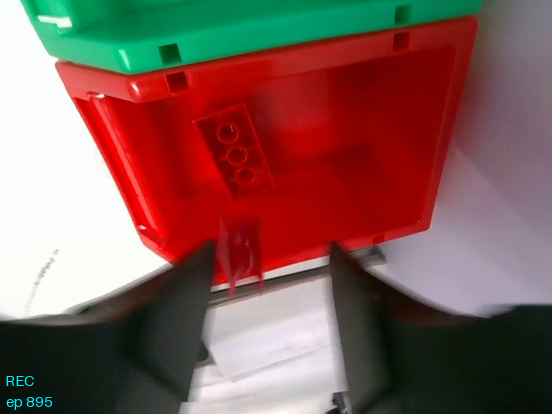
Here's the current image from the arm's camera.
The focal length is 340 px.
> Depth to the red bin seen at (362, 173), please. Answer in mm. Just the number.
242
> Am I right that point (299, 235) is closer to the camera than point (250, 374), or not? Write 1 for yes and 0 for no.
1
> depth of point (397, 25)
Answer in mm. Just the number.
132
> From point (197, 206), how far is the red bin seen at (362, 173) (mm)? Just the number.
117
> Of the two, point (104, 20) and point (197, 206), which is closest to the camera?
point (104, 20)
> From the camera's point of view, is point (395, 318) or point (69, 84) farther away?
point (69, 84)
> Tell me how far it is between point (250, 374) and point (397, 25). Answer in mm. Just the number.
406
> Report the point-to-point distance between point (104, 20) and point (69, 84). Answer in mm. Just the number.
32
